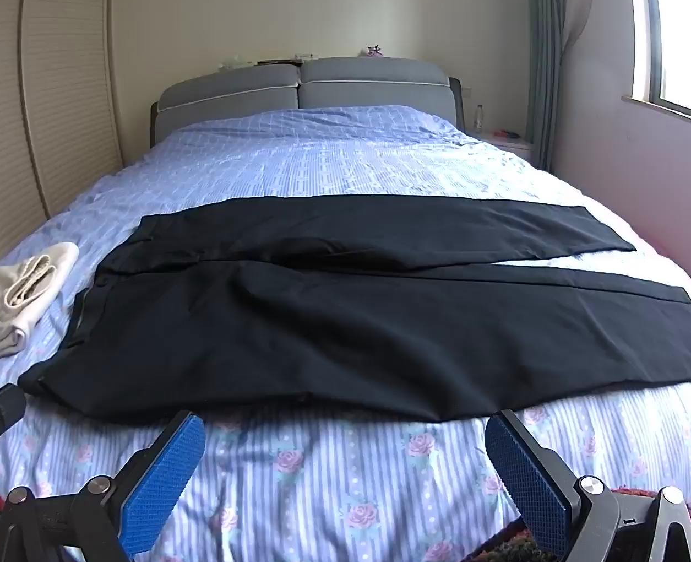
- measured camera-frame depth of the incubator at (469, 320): No incubator in view.
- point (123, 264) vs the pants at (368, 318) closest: The pants at (368, 318).
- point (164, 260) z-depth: 43.2 centimetres.
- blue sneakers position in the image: No blue sneakers in this image.
